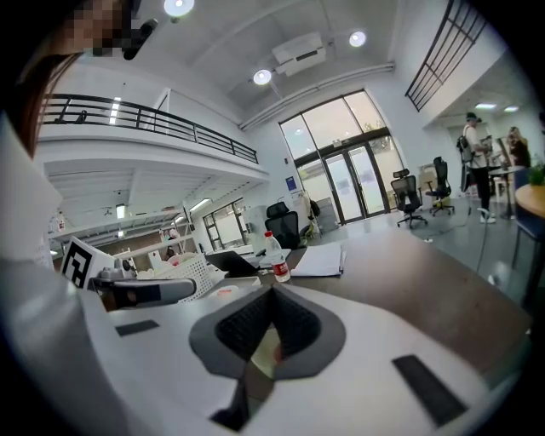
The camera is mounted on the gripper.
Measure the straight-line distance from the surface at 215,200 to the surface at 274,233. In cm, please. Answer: ~494.6 cm
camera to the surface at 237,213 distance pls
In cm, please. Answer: ~559.9 cm
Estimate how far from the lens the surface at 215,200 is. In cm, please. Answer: ~575.1 cm
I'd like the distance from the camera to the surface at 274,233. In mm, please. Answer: ~1817 mm
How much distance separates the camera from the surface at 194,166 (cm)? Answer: ~203.6 cm
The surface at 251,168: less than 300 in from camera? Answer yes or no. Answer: Yes
